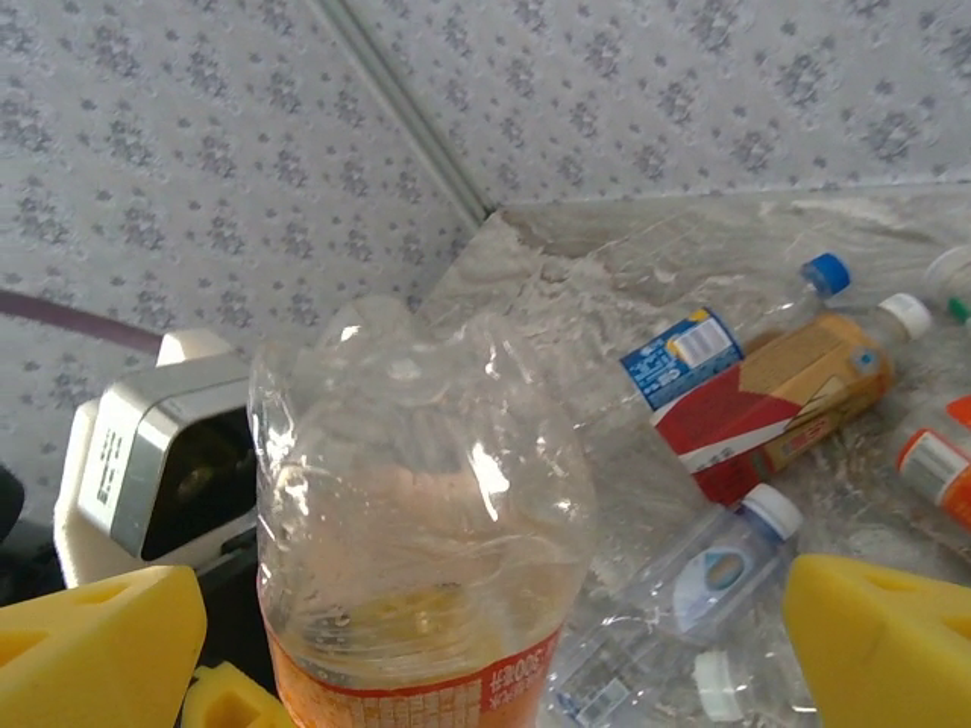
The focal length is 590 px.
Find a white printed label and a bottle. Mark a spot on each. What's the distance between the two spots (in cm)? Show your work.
White printed label: pixel (932, 466), depth ~ 30.2 cm
Bottle: pixel (609, 675), depth ~ 37.1 cm
Difference across the image ~ 20.9 cm
Depth difference = 37.1 - 30.2 = 6.9 cm
Straight-line distance = sqrt(difference across the image**2 + depth difference**2) = sqrt(20.9**2 + 6.9**2) = 22.0 cm
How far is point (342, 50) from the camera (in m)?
0.738
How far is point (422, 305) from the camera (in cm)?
79.8
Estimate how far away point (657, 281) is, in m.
0.578
